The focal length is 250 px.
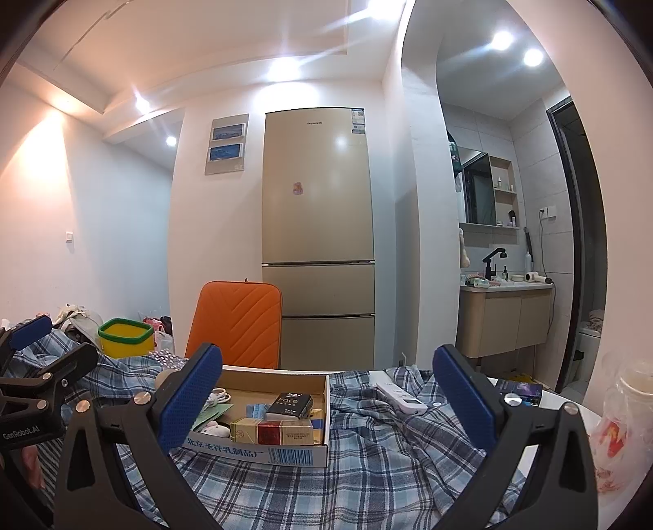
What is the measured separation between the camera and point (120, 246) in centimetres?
225.1

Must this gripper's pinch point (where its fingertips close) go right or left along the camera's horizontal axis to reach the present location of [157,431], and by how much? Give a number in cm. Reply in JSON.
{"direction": "left", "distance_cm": 5.4}

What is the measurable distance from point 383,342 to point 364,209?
3.262 feet

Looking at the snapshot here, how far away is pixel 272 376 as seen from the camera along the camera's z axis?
0.40 meters

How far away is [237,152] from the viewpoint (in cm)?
163.3

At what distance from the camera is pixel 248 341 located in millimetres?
697

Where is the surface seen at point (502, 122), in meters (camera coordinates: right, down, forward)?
(1.644, -1.394, 1.580)

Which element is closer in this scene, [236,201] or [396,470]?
[396,470]

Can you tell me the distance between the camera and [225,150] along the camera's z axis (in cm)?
163.3

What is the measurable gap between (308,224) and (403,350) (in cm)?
95.0

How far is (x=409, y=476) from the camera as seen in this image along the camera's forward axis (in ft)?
0.65

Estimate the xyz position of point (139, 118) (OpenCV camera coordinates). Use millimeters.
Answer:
(-1906, -1583, 1652)

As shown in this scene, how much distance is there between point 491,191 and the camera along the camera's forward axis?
5.089 ft

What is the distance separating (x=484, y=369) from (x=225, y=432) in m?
2.06

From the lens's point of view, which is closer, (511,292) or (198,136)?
(511,292)

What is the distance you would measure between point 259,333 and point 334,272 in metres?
0.53

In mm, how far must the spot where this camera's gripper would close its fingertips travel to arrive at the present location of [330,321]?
1034

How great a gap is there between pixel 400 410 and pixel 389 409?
0.02 metres

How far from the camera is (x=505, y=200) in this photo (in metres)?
1.58

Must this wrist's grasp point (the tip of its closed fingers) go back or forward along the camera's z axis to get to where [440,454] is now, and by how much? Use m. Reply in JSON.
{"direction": "forward", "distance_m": 0.080}

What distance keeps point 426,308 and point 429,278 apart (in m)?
0.15

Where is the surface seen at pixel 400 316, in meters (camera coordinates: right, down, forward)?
(0.484, 0.288, 1.566)

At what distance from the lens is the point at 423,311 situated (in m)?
1.22

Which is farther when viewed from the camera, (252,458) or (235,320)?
(235,320)

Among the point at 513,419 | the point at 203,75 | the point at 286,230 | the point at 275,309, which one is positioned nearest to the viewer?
the point at 513,419

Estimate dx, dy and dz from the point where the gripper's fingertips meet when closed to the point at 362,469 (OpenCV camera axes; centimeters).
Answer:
(4.0, 18.4, 8.5)

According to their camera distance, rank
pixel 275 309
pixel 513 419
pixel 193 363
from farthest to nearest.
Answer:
pixel 275 309 → pixel 193 363 → pixel 513 419
